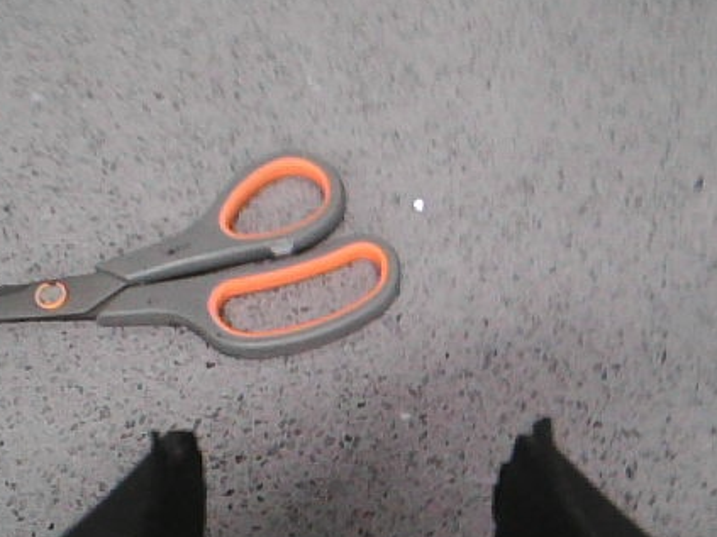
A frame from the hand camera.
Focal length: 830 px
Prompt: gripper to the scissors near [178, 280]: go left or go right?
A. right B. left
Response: B. left

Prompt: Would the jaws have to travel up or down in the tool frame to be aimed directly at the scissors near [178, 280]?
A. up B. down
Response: B. down

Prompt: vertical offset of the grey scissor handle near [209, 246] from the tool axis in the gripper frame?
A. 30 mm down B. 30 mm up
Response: A. 30 mm down

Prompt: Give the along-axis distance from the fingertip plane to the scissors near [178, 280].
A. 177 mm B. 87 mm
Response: A. 177 mm

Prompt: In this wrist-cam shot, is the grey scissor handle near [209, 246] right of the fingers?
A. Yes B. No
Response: B. No

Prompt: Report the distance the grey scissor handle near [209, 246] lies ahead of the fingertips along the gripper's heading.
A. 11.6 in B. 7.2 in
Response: B. 7.2 in

